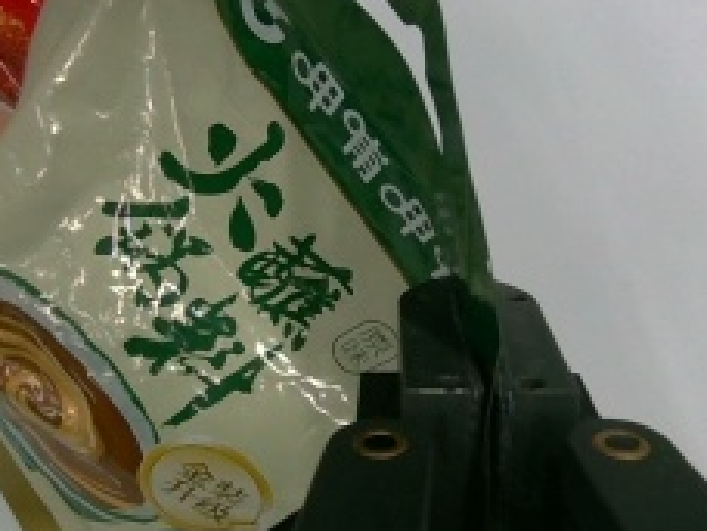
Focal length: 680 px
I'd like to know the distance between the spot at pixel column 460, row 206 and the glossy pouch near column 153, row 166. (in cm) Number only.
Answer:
5.5
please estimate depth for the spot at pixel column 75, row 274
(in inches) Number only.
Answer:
5.0
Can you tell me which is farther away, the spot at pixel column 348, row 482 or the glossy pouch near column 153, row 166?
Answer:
glossy pouch near column 153, row 166
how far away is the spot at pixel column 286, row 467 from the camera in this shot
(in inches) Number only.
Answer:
5.3
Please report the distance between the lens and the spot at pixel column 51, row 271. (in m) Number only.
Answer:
0.127
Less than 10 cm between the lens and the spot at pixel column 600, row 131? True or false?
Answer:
false
